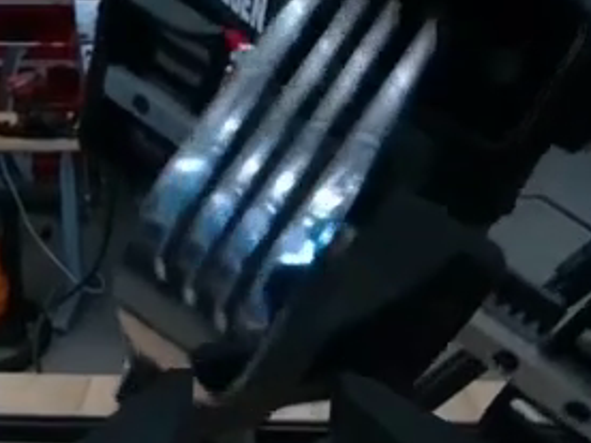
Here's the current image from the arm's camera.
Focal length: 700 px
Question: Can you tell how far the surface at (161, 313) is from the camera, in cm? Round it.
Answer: ~14cm

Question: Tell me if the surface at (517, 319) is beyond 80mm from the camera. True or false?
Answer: true

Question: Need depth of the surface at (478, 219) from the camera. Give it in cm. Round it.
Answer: ~19cm

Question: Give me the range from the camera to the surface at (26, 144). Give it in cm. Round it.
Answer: ~240cm

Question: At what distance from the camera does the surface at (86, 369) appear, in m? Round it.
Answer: ~2.35m

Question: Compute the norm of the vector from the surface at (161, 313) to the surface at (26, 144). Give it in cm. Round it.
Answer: ~247cm

